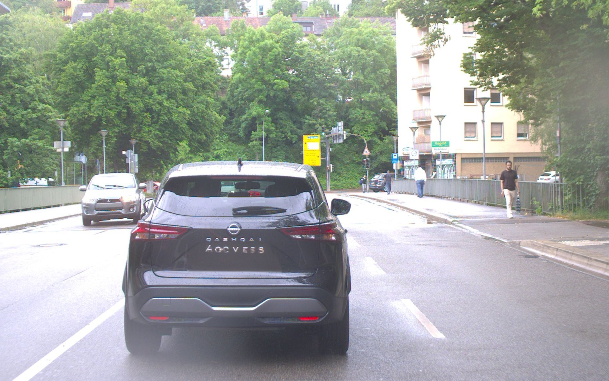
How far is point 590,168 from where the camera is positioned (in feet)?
103

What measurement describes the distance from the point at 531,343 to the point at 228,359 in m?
3.20

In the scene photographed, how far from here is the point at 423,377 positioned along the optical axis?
27.1ft

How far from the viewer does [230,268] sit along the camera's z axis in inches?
312

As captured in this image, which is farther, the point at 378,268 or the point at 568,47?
the point at 568,47

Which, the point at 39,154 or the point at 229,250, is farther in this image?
the point at 39,154

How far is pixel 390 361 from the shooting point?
8.78m

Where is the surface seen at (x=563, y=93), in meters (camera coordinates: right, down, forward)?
(7.50, -2.65, 31.19)

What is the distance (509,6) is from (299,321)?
90.0ft

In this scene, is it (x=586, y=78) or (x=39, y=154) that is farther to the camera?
(x=39, y=154)

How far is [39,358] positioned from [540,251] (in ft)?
43.6

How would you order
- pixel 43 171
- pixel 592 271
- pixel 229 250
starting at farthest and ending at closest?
pixel 43 171 > pixel 592 271 > pixel 229 250

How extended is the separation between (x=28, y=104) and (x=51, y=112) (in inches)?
69.9

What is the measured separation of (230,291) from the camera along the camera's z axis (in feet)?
26.1

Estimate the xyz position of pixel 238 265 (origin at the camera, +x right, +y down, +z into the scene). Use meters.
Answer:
(-0.47, 0.57, 7.93)

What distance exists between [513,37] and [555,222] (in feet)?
19.9

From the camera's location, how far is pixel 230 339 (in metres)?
7.93

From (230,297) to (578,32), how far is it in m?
24.8

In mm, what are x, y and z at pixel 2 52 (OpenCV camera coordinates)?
(-20934, -9306, 75861)

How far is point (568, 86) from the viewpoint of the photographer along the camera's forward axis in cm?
3133

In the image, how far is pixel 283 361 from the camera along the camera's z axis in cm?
837

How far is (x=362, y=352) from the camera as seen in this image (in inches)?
361

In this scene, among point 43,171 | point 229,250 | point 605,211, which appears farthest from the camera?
point 43,171
